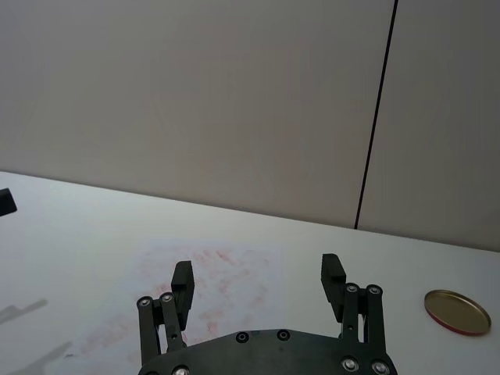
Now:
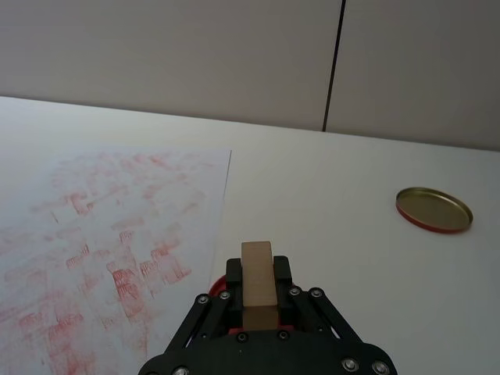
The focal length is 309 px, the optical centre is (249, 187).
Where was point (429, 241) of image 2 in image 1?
[455, 341]
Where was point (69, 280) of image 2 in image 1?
hidden
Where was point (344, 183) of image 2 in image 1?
[379, 283]
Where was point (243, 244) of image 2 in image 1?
hidden
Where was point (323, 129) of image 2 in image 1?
[355, 226]
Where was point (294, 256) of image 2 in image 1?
hidden
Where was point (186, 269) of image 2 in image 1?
hidden
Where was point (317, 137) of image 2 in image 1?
[351, 235]
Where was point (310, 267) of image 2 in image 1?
hidden
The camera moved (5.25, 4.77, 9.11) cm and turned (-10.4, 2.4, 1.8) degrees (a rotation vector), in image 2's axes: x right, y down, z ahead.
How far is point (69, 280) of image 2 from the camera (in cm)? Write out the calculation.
In image 1: hidden, so can't triangulate
Estimated depth ≈ 22.0 cm
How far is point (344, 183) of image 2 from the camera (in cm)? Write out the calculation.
In image 1: (379, 283)
Lens distortion: small
With the camera's turn undone = (379, 283) rotated by (10.4, -2.4, -1.8) degrees = (361, 219)
Shift in y = 219 − 183 = 36 px
Pixels from centre = 219 − 187 = 32 px
Depth = (focal length × move down − pixels from centre × move ahead) / shift = (309 × 4.77 − 32 × 9.11) / 36 = (1473.93 − 291.52) / 36 = 1182.41 / 36 = 32.8 cm
